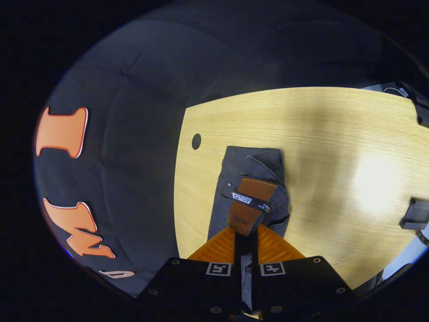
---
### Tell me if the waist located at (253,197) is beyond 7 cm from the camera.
yes

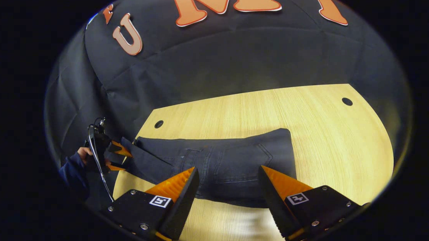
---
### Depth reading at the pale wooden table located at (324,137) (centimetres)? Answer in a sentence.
Along the camera's viewing axis, the pale wooden table located at (324,137) is 24.0 cm out.

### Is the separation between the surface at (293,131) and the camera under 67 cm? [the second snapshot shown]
yes

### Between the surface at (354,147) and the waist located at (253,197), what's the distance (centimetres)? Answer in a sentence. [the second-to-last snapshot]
The 3D distance between the surface at (354,147) and the waist located at (253,197) comes to 19.4 cm.

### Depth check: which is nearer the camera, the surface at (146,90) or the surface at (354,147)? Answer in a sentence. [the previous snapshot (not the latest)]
From the camera's viewpoint, the closer of the surface at (146,90) and the surface at (354,147) is the surface at (354,147).

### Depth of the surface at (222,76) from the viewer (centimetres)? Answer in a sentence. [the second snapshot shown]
The surface at (222,76) lies at roughly 46.8 cm from the camera.

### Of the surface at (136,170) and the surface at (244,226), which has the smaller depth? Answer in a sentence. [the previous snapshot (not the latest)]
Looking at the surface at (136,170) and the surface at (244,226), the camera sits closer to the surface at (244,226).

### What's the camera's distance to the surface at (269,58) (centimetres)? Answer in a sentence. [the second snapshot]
Along the camera's viewing axis, the surface at (269,58) is 35.3 cm out.

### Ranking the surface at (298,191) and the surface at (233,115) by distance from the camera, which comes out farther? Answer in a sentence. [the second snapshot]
Between the surface at (298,191) and the surface at (233,115), the more distant from the lens is the surface at (233,115).

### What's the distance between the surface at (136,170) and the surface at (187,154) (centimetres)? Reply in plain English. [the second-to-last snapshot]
Straight-line distance, the surface at (136,170) to the surface at (187,154): 19.2 cm.

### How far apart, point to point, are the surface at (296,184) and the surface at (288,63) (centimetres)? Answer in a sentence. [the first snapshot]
Taking depth into account, the surface at (296,184) and the surface at (288,63) are 60.6 cm apart.

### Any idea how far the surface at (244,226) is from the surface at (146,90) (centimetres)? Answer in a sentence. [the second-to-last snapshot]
As the crow flies, the surface at (244,226) to the surface at (146,90) is 51.8 cm.

